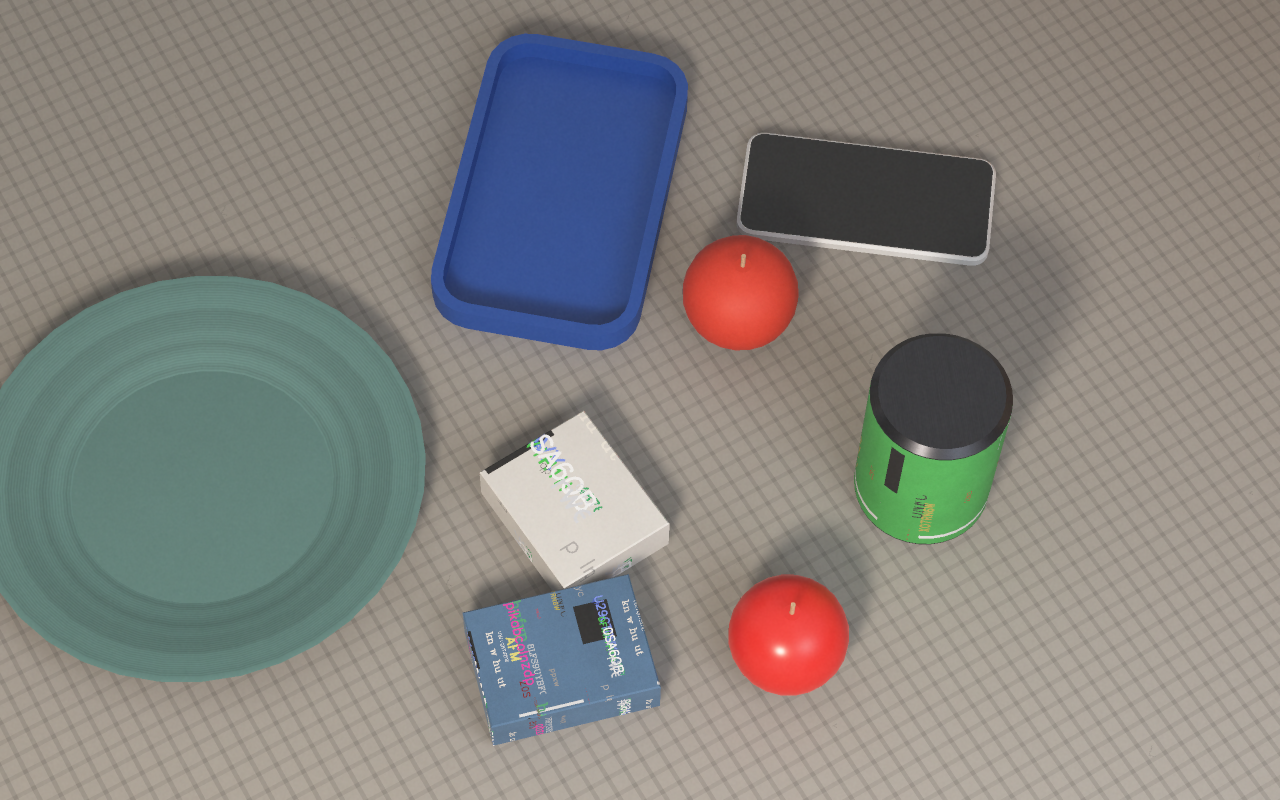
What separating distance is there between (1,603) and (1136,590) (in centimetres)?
60.9

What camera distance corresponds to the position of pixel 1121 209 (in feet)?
5.283

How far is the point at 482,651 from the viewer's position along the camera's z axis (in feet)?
4.744

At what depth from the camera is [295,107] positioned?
64.44 inches

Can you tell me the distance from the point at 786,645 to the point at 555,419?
0.678ft

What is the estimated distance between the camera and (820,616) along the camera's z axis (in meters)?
1.427

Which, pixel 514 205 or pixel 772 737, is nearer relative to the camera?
pixel 772 737

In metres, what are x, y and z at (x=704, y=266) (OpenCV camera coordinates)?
(0.035, -0.073, 1.526)

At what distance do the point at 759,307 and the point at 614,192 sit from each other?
14.0 centimetres

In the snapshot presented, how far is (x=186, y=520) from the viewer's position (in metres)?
1.505

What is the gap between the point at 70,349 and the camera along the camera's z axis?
153.9cm

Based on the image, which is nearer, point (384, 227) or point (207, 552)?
point (207, 552)

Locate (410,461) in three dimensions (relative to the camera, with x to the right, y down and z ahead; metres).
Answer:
(-0.125, 0.033, 1.507)

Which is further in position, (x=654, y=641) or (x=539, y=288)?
(x=539, y=288)

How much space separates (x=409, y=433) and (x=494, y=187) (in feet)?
0.574

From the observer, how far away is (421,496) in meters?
1.495

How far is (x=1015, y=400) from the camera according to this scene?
1550mm

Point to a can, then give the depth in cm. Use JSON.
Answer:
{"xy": [932, 437], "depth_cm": 141.5}
